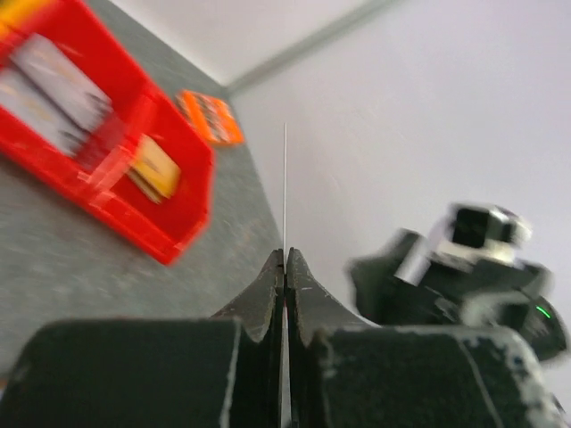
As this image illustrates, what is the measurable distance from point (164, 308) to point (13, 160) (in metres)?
0.208

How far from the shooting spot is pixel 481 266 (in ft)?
1.023

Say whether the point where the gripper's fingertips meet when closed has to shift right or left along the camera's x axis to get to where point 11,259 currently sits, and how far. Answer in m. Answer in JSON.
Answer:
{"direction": "left", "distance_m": 0.218}

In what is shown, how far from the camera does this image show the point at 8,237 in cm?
27.6

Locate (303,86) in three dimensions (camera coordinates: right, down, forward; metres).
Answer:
(0.033, -0.324, 0.884)

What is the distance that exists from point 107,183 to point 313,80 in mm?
673

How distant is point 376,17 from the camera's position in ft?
2.729

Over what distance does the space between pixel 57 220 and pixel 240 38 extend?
628mm

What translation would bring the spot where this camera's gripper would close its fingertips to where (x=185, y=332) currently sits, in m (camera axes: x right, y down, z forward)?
(-0.008, -0.008, -0.116)

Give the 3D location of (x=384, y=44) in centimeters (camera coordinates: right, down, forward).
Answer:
(22.1, -40.5, 82.2)

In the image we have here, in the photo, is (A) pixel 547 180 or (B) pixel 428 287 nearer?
(B) pixel 428 287

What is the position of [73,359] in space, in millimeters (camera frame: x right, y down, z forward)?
(-20, 13, 31)

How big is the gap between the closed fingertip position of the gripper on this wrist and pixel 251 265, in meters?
0.501

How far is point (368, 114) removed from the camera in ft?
2.704

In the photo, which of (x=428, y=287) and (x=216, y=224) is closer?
(x=428, y=287)

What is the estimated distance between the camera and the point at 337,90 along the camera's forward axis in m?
0.854

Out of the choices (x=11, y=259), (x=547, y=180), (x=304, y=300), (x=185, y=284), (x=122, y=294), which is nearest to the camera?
(x=304, y=300)

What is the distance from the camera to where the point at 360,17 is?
83.8 cm

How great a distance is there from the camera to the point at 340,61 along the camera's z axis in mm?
856

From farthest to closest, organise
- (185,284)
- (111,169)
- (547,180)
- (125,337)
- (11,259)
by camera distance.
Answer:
(547,180), (185,284), (111,169), (11,259), (125,337)

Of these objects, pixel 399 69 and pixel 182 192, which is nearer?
pixel 182 192

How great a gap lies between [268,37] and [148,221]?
0.631 m

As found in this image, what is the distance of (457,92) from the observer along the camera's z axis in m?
0.761

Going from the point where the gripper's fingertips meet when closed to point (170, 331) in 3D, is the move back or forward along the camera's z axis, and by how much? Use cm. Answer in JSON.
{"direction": "back", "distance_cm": 11.6}

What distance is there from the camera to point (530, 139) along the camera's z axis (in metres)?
0.706

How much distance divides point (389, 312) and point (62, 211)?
32.0 centimetres
